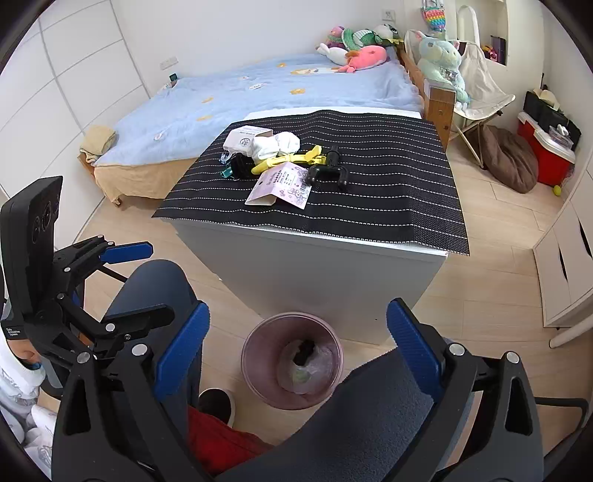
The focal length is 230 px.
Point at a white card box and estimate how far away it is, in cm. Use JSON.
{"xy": [245, 138], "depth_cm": 30.7}
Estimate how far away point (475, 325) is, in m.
0.52
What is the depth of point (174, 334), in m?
0.07
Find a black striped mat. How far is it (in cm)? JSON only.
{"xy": [371, 208], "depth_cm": 23.5}
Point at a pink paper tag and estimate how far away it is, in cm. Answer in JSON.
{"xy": [282, 184], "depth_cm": 25.5}
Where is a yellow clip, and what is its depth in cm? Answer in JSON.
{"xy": [293, 158], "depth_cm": 28.4}
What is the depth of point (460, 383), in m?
0.04
